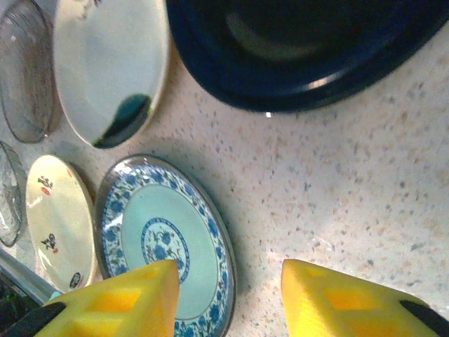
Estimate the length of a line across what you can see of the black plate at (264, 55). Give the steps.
Actual size ≈ 11.3 cm
Edges: (180, 55), (410, 55)
Size in the image = 410 − 180 = 230 px
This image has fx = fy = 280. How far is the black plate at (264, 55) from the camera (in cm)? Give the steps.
Distance = focal length × actual size / size in the image = 280 × 11.3 / 230 = 13.8 cm
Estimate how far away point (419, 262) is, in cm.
11.9
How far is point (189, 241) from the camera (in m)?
0.196
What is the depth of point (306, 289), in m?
0.068
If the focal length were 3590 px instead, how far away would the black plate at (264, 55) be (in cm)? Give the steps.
Distance = focal length × actual size / size in the image = 3590 × 11.3 / 230 = 176.4 cm
